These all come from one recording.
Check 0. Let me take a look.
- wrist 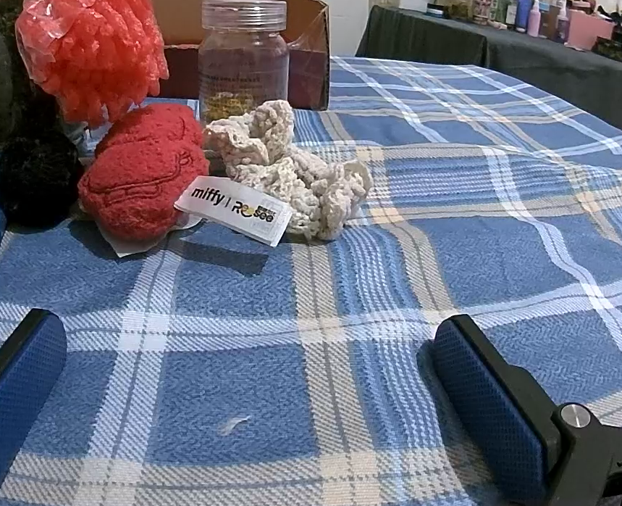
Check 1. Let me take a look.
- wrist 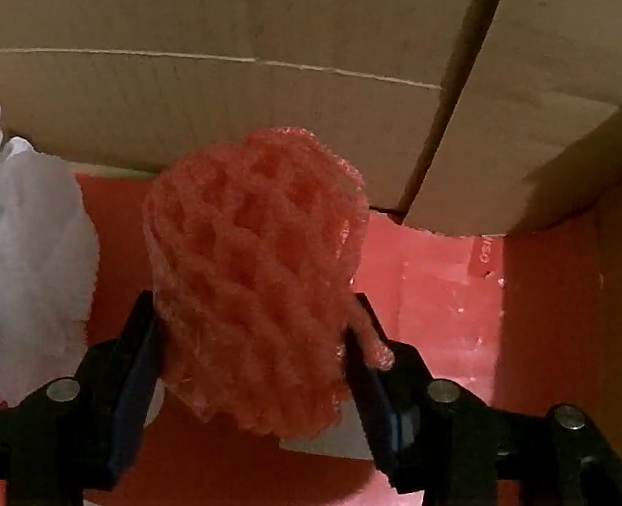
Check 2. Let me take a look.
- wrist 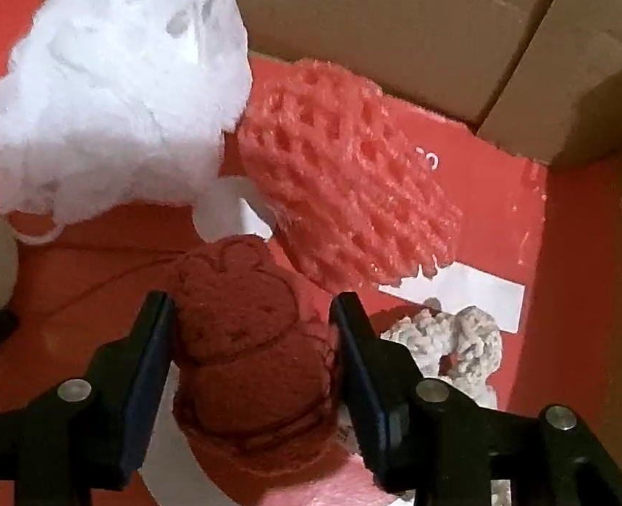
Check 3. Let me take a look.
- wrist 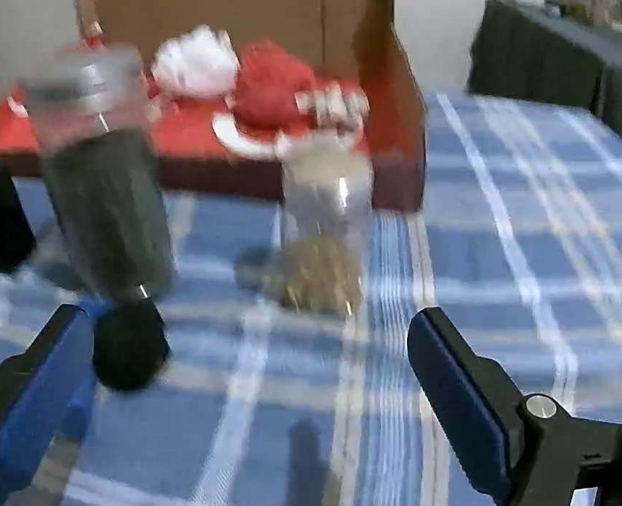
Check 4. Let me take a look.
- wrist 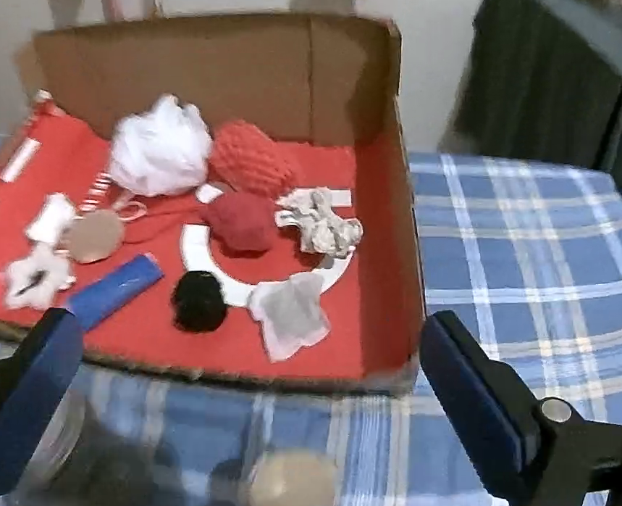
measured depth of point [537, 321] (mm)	307
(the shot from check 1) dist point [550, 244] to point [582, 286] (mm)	23
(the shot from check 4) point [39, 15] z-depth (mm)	1080
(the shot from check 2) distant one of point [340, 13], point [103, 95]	point [340, 13]
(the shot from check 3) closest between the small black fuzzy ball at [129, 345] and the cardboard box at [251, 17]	small black fuzzy ball
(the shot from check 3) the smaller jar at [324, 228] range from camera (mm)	195
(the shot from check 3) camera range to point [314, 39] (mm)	462
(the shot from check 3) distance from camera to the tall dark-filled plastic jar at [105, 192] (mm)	180
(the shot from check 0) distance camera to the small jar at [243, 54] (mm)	182
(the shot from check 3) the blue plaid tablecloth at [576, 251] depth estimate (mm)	267
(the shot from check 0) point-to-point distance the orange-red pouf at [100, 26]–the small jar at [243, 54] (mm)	79
